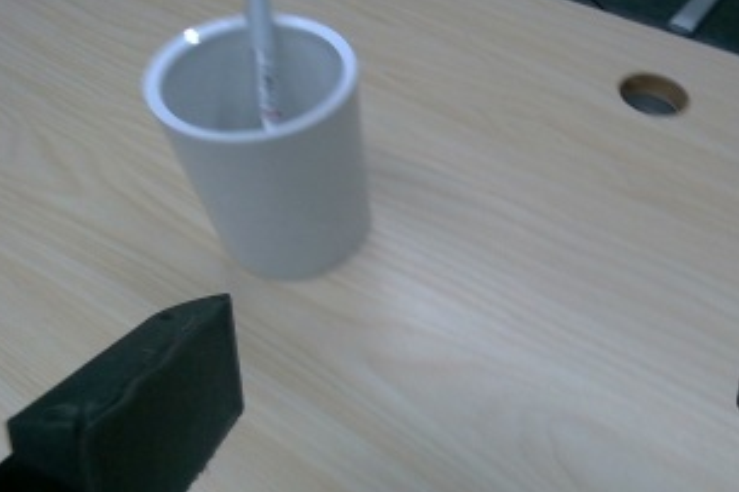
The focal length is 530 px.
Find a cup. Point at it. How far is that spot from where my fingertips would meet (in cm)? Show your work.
Where the fingertips would meet: pixel (483, 318), depth ≈ 11.2 cm
Cup: pixel (262, 144), depth ≈ 19.9 cm
Forward = object depth − fingertip depth = 19.9 − 11.2 = 8.7 cm
Right of the fingertips ≈ -7.7 cm
Down from the fingertips ≈ -6.0 cm
Distance = √(forward² + right² + down²) = √(8.7² + (-7.7)² + (-6.0)²) = 13.1 cm
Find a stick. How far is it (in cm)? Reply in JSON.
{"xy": [260, 54], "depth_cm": 23.5}
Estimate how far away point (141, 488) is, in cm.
6.3
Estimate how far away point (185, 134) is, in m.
0.196
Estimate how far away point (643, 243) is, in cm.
29.4
